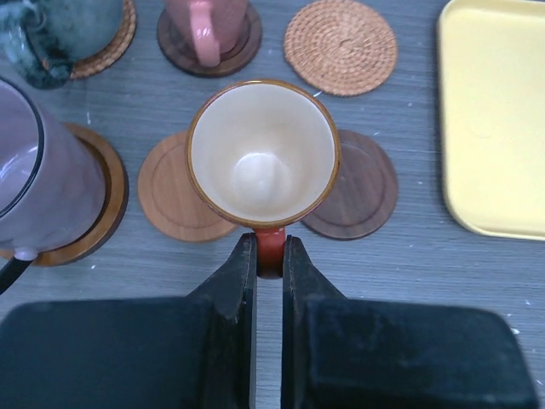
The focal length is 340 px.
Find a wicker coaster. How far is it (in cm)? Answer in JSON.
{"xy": [339, 43], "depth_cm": 28.9}
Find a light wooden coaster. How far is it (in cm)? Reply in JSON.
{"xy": [171, 204], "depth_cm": 25.0}
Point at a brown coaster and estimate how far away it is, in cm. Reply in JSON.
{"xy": [360, 204], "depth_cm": 25.8}
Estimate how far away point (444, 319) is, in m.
0.03
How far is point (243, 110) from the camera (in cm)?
14.1
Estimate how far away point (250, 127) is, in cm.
14.2
